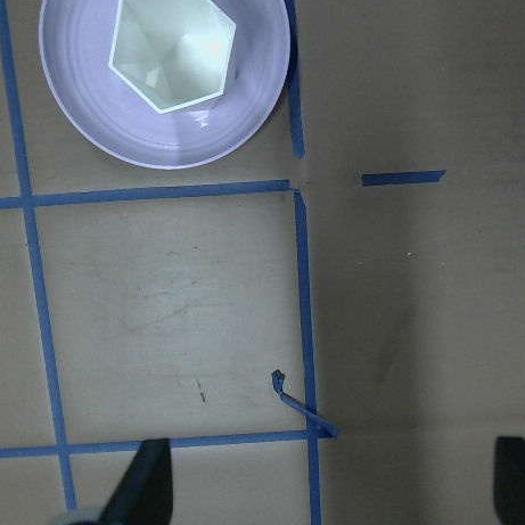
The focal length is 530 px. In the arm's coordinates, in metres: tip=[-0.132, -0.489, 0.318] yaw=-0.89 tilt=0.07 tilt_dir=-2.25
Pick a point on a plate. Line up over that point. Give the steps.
Plate: at (105, 109)
Going straight down, the gripper lands at: (303, 256)
Error right in the picture ≈ -0.167 m
Error up in the picture ≈ 0.130 m
Picture right, in the arm's axes = (cos(yaw), sin(yaw)) = (cos(-0.89), sin(-0.89)) = (0.629, -0.777)
Picture up, in the arm's axes = (-sin(yaw), cos(yaw)) = (0.777, 0.629)
Move = error right × picture right + error up × picture up = -0.167 × (0.629, -0.777) + 0.130 × (0.777, 0.629) = (-0.004, 0.212) m
Target = tip + move = (-0.132, -0.489) + (-0.004, 0.212) = (-0.136, -0.277) m
Length of the move = √((-0.004)² + 0.212²) = 0.212 m
Lined up before the move (within 0.02 m)? 0.212 ≥ 0.02, so no
